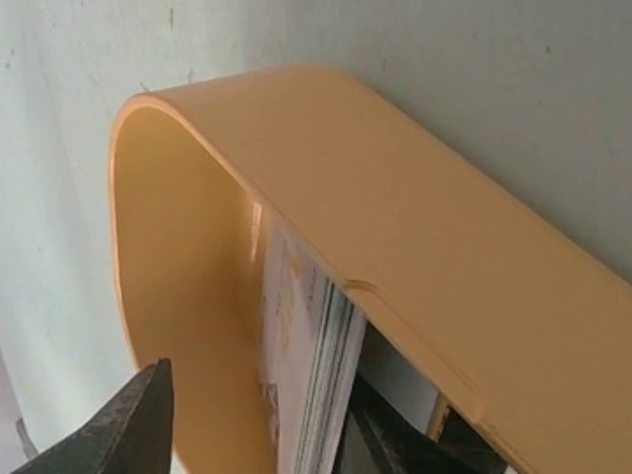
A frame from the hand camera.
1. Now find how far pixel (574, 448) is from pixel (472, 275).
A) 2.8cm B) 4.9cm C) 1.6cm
A
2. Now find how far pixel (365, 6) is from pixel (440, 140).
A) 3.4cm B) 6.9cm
A
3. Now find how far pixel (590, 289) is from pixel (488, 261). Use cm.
1.5cm
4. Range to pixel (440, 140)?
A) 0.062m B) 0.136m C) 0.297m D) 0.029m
B
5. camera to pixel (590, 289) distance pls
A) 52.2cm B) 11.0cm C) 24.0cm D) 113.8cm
B
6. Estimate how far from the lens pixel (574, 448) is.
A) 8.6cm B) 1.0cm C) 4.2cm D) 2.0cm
A
